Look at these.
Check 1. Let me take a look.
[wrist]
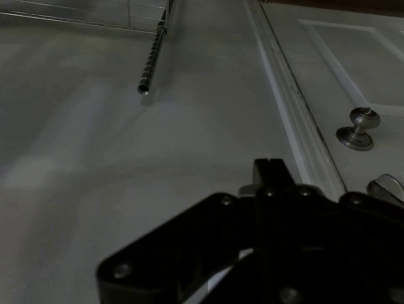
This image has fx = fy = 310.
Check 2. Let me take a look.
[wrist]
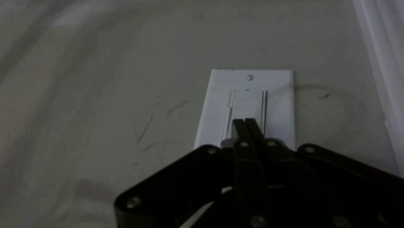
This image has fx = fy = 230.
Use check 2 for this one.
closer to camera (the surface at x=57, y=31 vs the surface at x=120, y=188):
the surface at x=120, y=188
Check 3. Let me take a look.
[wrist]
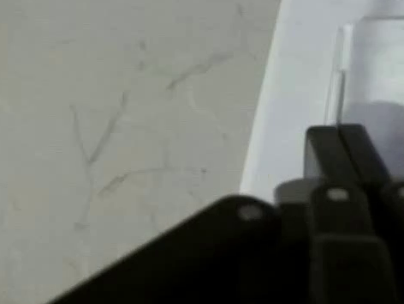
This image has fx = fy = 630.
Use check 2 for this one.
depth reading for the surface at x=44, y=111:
9.9 inches
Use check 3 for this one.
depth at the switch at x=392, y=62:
7.7 inches
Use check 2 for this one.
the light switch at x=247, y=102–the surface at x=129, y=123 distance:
4.4 inches
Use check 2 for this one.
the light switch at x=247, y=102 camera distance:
8.0 inches
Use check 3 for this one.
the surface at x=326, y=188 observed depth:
5.2 inches
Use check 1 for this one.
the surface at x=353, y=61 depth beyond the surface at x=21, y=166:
17.9 inches
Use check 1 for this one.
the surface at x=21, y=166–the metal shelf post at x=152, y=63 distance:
12.2 inches
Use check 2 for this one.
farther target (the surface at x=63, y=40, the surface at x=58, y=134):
the surface at x=63, y=40
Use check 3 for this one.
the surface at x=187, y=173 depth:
7.8 inches
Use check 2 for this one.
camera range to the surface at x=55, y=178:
7.9 inches
